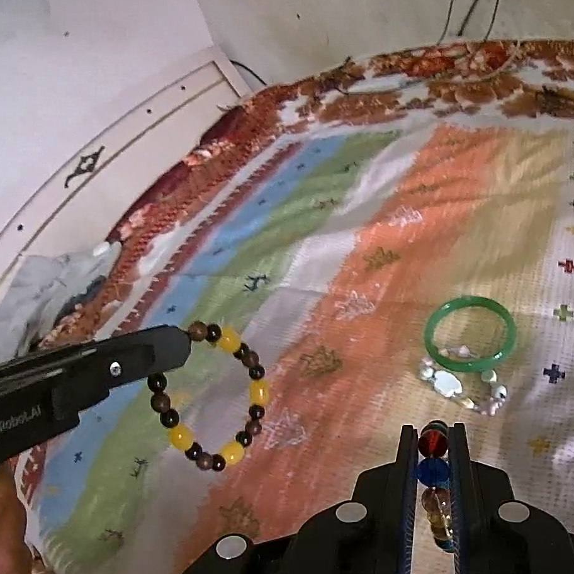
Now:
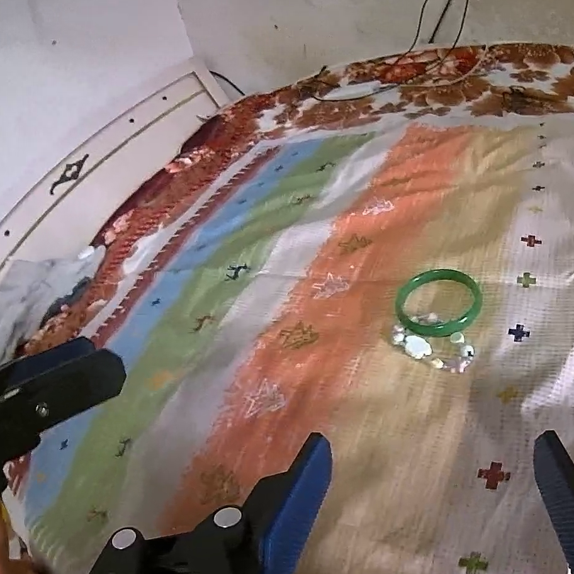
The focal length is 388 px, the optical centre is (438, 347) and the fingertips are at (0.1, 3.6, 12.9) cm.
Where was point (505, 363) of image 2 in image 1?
[538, 407]
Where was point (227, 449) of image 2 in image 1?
[245, 482]
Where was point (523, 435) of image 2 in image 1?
[554, 489]
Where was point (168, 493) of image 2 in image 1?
[184, 523]
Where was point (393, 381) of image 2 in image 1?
[420, 421]
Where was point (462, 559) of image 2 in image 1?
out of view
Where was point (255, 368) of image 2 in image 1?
[275, 395]
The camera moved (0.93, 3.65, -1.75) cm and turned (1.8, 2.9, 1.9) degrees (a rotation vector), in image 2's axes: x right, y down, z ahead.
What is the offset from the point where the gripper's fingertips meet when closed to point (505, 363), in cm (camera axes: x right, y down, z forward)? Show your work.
In image 1: (538, 407)
Lens distortion: small
Without the rotation = (538, 407) rotated by (-1.8, -2.9, -1.9) degrees = (520, 416)
Parallax in y = 416 − 363 = 53 px
Pixels from centre = 416 − 347 = 69 px
Depth = (focal length × move down − pixels from centre × move ahead) / parallax = (388 × 3.65 − 69 × (-1.75)) / 53 = (1416.2 − (-120.75)) / 53 = 1536.95 / 53 = 29.0 cm
Right of the camera = (x − centre x) × depth / focal length = (505 − 438) × 29.0 / 388 = 5.0 cm
Down from the camera = (y − centre y) × depth / focal length = (363 − 347) × 29.0 / 388 = 1.2 cm
Offset = (right, down, depth) − fingertips = (5.0, 1.2, 29.0) − (0.1, 3.6, 12.9) = (4.9, -2.4, 16.1) cm
Would closing now pinch that exact spot? no
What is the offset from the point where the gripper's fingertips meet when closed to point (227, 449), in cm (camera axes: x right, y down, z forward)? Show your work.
In image 1: (245, 482)
Lens distortion: too large to triangulate
Depth ≈ 26.7 cm
Right of the camera ≈ -16.7 cm
Down from the camera ≈ 8.1 cm
Offset = (right, down, depth) − fingertips = (-16.7, 8.1, 26.7) − (0.1, 3.6, 12.9) = (-16.8, 4.5, 13.8) cm
Would closing now pinch that exact spot? no
